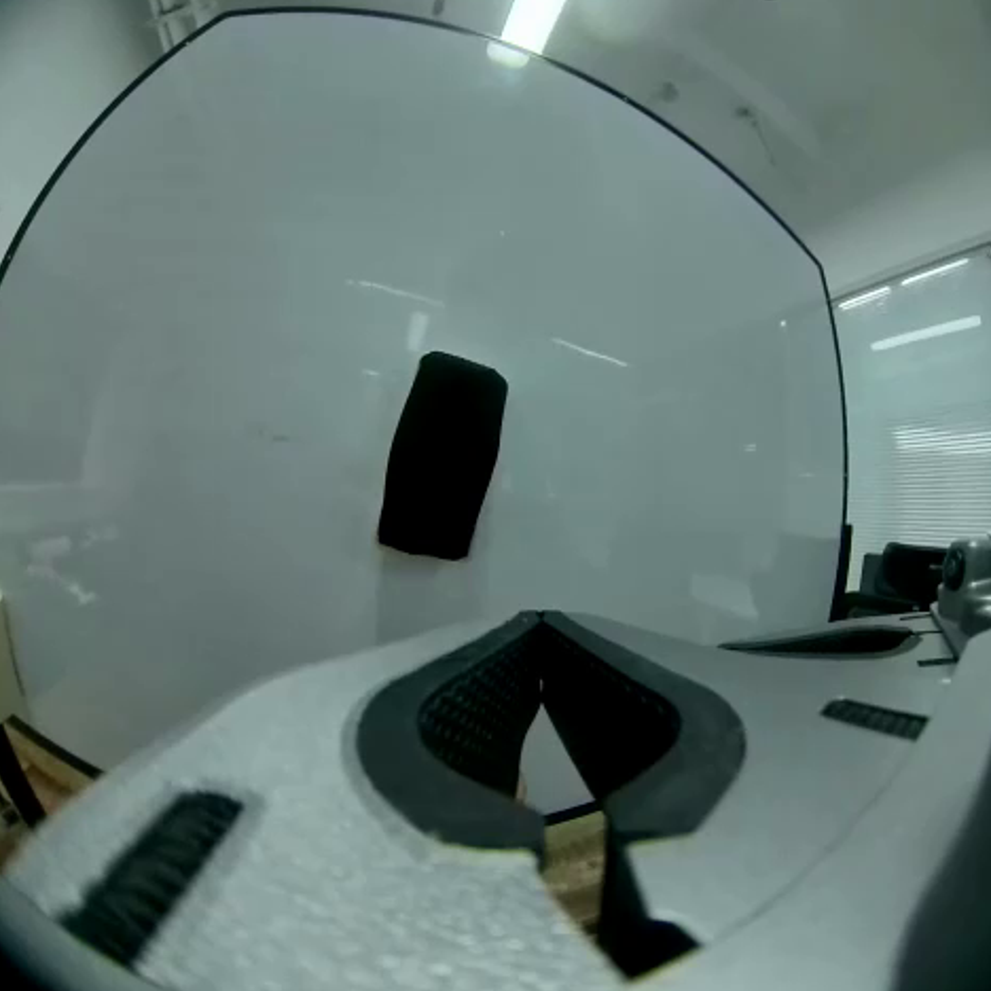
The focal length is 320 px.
Operator: Is the black eraser's width under 1.2 inches? True or false?
Robot: False.
Operator: What does the black eraser measure lengthwise? Give it in inches.
Robot: Roughly 4.5 inches at its longest.
Operator: please estimate depth for the black eraser
Give it in inches.
Robot: About 6.9 inches.
